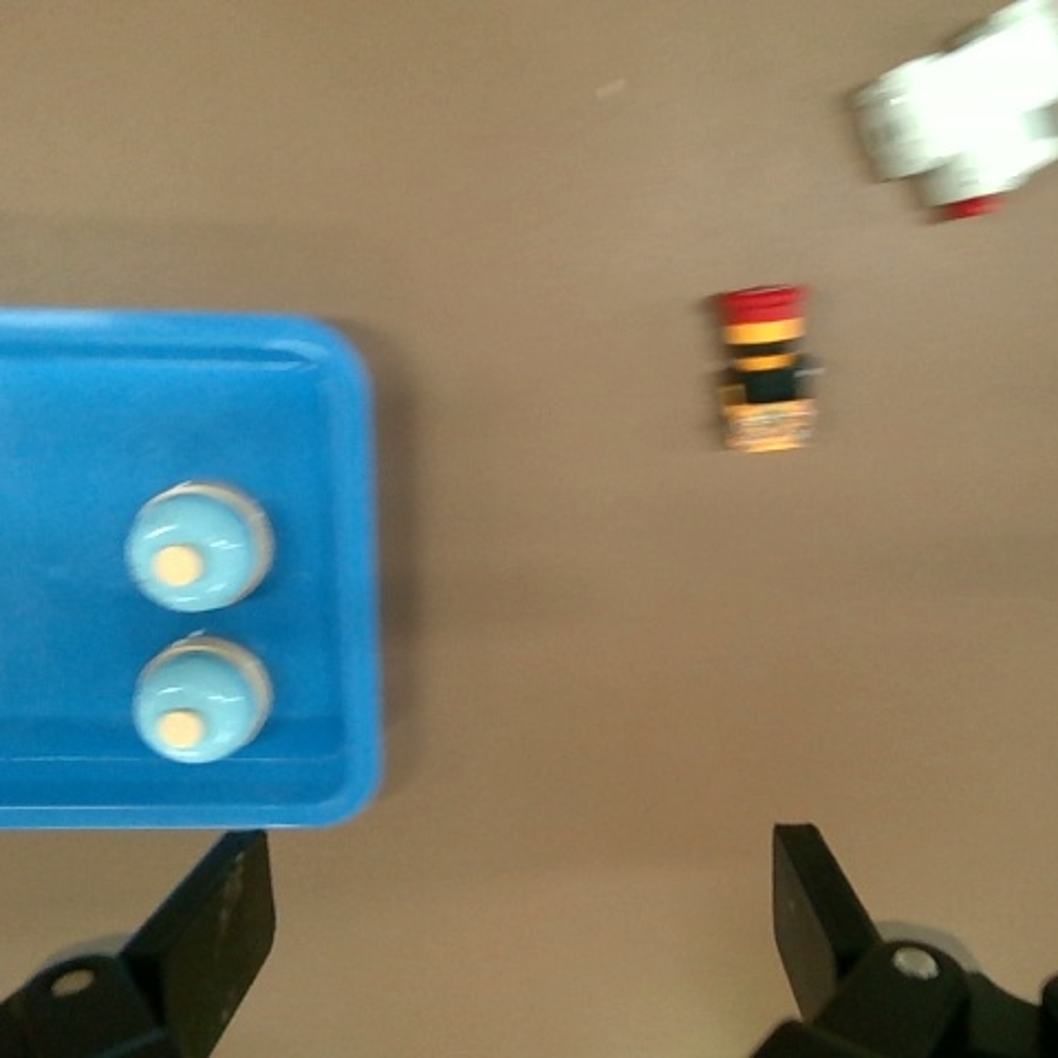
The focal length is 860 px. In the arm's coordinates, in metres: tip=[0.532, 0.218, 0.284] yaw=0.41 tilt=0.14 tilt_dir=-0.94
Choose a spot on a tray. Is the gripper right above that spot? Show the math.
Tray: at (27, 428)
Going straight down, the gripper lands at: (534, 510)
Error right in the image ≈ -0.248 m
Error up in the image ≈ 0.048 m
Image right, in the arm's axes = (cos(yaw), sin(yaw)) = (cos(0.41), sin(0.41)) = (0.917, 0.399)
Image up, in the arm's axes = (-sin(yaw), cos(yaw)) = (-0.399, 0.917)
Move = error right × image right + error up × image up = -0.248 × (0.917, 0.399) + 0.048 × (-0.399, 0.917) = (-0.247, -0.055) m
Target = tip + move = (0.532, 0.218) + (-0.247, -0.055) = (0.285, 0.163) m
Distance to move = √((-0.247)² + (-0.055)²) = 0.253 m
Lined up (within 0.02 m)? 0.253 ≥ 0.02, so no
